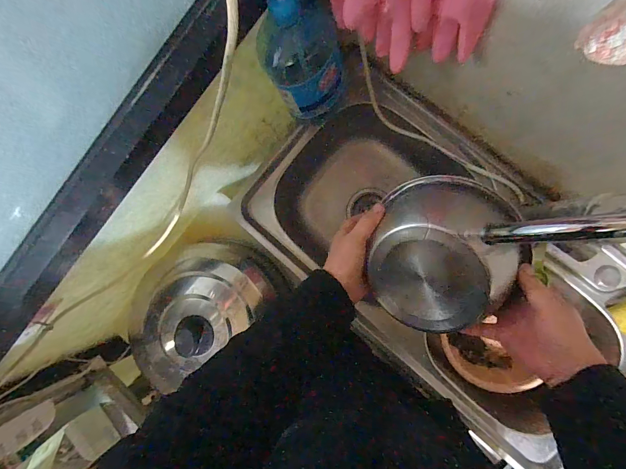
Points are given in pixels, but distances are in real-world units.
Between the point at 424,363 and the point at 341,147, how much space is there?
0.467 meters

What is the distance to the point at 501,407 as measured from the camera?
23.21 inches

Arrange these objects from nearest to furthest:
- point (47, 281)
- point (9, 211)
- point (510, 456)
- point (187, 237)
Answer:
point (9, 211), point (47, 281), point (510, 456), point (187, 237)

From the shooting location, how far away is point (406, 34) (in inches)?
15.05

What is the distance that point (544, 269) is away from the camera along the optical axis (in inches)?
22.42

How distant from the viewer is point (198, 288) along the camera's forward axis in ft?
2.680

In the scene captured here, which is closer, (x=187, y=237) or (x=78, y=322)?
(x=78, y=322)

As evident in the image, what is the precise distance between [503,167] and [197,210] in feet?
1.910

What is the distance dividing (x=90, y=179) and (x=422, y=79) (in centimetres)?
49.9

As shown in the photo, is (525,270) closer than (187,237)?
Yes

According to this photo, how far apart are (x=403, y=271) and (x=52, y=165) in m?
0.412

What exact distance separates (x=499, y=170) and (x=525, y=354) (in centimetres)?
30.0

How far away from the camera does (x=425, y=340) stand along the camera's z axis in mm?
597

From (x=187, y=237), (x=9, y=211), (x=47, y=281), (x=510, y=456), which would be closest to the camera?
(x=9, y=211)

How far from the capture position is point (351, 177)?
2.514 ft

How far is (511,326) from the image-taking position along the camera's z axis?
0.421 m

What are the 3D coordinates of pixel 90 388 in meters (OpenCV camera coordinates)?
(-0.428, 0.297, 0.638)

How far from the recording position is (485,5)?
314mm

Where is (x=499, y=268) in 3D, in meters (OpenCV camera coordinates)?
(0.210, 0.039, 0.372)

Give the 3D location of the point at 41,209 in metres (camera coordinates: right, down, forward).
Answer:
(-0.311, -0.028, 0.379)

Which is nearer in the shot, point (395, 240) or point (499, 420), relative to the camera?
point (395, 240)

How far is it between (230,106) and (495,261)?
465 millimetres

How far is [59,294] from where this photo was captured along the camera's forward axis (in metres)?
0.521
